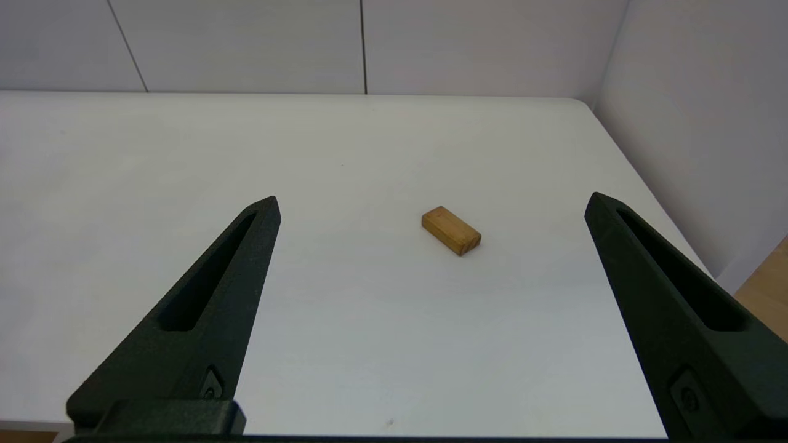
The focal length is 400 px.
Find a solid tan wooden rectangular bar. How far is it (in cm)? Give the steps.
Pixel: (458, 235)
Endpoints: (426, 212), (473, 247)
Size in the image = sqrt((473 - 426)^2 + (247 - 212)^2) = 59 px
Physical size: about 6.2 cm
Depth = focal length * physical size / size in the image = 400 * 6.2 / 59 = 42.0 cm
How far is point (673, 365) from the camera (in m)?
0.081
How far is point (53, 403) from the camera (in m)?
0.275
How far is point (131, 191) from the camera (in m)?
0.477
